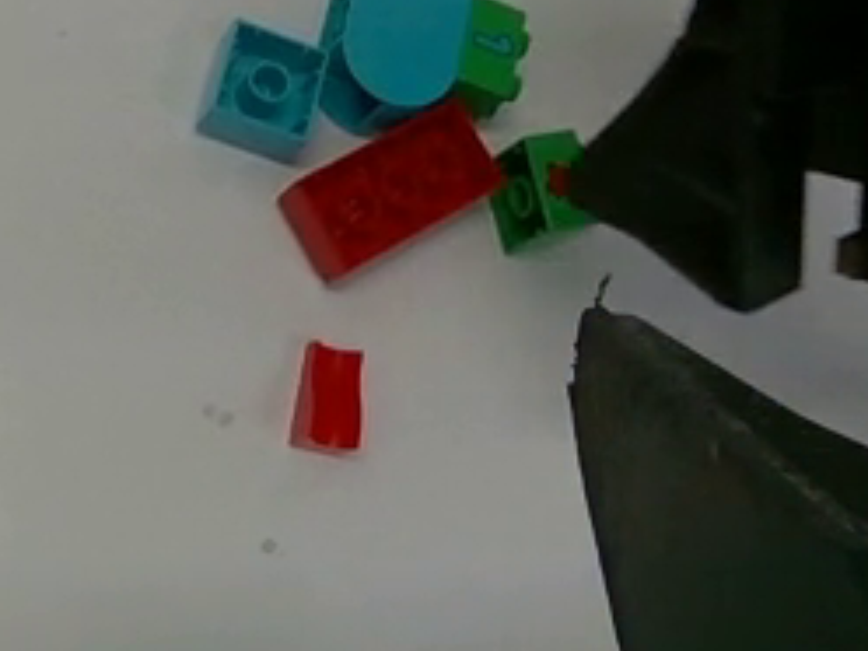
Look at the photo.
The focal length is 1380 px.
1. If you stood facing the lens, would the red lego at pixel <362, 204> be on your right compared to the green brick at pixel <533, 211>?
Yes.
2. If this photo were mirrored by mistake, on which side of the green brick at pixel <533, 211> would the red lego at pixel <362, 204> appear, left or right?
Right.
